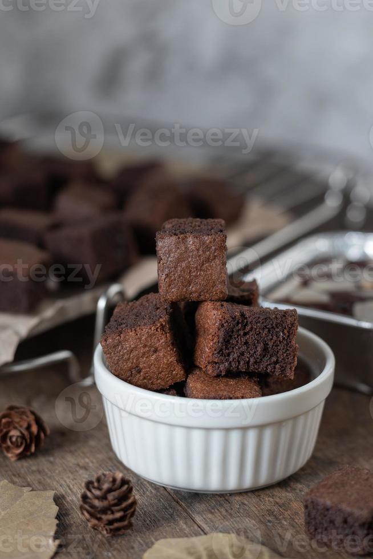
The real width of the pine cone at (x=109, y=503) is roughly 2 centimetres.
The camera's distance to the pine cone at (x=109, y=503) comes out to 37 centimetres.
